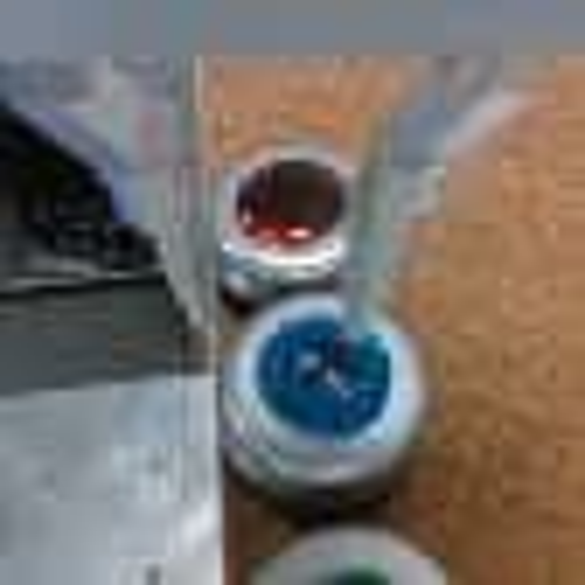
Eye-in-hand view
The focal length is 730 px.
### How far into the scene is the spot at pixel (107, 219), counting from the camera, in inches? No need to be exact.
approximately 73 in

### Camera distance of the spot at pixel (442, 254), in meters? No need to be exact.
approximately 0.31 m

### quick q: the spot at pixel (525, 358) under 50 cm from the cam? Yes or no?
yes

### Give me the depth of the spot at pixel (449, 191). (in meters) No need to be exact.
approximately 0.33 m

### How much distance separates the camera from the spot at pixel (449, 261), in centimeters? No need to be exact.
approximately 30 cm

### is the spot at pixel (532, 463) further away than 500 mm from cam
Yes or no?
no

